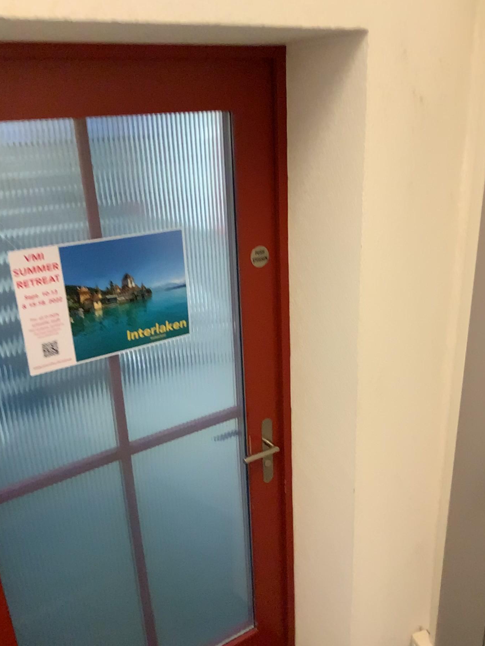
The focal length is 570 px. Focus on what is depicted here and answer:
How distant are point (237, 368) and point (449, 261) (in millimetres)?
653

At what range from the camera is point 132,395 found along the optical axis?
282 cm

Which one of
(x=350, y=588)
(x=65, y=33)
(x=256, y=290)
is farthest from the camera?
(x=350, y=588)

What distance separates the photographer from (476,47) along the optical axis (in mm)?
1309

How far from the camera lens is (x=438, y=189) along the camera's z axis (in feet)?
4.61

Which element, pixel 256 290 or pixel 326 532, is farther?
pixel 326 532

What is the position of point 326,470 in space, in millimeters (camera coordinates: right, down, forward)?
(242, 428, 1655)

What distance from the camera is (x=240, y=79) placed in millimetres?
1391

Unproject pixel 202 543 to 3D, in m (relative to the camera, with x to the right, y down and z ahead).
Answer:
(-0.13, 0.70, 1.82)

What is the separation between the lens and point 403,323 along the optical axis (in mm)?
1489

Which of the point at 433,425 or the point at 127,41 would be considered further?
the point at 433,425

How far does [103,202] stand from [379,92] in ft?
4.39

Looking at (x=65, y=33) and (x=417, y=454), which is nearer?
(x=65, y=33)

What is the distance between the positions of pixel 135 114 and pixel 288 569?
1.58 meters

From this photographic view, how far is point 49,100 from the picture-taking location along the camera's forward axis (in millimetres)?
1166

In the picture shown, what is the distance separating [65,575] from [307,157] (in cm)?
129

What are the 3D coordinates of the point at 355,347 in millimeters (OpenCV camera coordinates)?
(285, 62, 1437)

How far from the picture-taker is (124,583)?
167 cm

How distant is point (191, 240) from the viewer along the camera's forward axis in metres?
1.88

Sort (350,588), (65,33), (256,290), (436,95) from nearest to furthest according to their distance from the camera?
(65,33) → (436,95) → (256,290) → (350,588)

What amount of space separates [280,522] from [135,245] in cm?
108

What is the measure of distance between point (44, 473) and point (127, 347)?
40 cm

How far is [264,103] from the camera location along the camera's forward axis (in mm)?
1436
